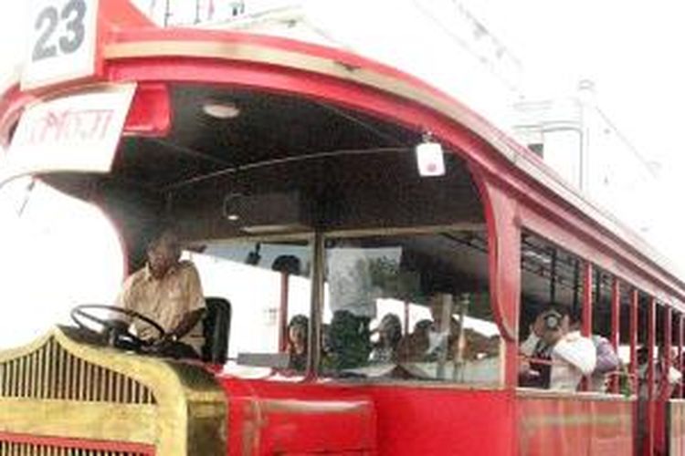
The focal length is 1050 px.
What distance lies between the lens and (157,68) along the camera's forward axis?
4027mm

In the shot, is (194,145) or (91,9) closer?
(91,9)

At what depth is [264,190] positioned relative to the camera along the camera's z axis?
552 centimetres

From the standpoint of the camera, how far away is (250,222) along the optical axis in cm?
554

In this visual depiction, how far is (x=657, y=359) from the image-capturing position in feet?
30.7

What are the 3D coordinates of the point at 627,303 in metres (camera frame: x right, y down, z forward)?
(2.10, 0.56, 7.71)

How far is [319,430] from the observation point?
4.23m

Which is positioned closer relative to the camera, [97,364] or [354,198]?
[97,364]

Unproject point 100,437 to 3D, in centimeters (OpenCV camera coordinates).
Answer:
(-85, 74, 367)

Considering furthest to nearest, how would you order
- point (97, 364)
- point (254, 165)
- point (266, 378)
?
point (254, 165) → point (266, 378) → point (97, 364)

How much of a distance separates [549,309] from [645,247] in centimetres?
194

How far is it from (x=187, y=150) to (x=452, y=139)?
1.58 m

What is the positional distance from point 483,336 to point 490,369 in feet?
0.54

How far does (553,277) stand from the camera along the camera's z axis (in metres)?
6.01

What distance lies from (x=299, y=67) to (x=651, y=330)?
5.04 m

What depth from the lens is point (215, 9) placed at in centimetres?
1748

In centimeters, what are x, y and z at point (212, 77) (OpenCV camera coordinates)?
(-50, -57, 400)

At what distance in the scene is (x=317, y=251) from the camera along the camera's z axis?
525 centimetres

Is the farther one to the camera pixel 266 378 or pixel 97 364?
pixel 266 378

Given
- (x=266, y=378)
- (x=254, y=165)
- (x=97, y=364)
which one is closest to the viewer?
(x=97, y=364)

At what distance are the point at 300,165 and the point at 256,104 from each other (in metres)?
0.88

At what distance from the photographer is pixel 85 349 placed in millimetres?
3725

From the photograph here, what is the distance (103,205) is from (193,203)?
23.6 inches
